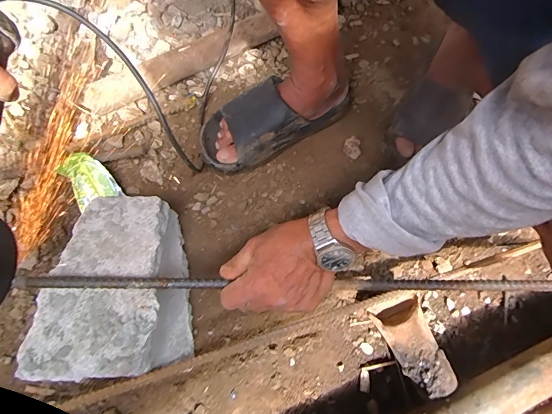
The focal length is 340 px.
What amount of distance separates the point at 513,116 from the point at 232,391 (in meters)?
0.400

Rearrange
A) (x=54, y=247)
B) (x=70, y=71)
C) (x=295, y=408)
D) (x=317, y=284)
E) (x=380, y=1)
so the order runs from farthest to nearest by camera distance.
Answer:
(x=380, y=1), (x=70, y=71), (x=54, y=247), (x=295, y=408), (x=317, y=284)

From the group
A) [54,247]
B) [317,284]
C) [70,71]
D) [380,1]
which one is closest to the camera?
[317,284]

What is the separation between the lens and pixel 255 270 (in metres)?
0.335

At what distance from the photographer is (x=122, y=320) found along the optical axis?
13.75 inches

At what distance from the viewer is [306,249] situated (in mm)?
341

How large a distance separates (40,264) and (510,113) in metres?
0.558

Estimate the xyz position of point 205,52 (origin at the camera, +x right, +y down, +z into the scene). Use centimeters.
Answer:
(-11.6, -25.6, 56.3)

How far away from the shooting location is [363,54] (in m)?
0.653

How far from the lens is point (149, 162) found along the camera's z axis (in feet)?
1.731

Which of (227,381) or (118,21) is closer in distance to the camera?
(227,381)

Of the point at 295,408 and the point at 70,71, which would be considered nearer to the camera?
the point at 295,408

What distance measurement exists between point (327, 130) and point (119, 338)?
16.84 inches

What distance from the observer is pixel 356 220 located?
0.305m

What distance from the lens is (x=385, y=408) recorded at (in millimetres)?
418

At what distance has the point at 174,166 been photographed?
1.746ft

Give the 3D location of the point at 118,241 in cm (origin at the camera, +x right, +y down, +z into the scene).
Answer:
(-17.9, 3.9, 38.7)

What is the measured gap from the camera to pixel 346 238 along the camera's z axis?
1.050ft

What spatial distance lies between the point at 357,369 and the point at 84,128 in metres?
0.533

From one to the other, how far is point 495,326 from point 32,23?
89.7cm

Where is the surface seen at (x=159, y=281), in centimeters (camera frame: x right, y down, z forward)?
(-12.3, 7.9, 36.0)

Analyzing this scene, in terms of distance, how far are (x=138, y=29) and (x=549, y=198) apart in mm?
658

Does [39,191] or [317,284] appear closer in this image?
[317,284]
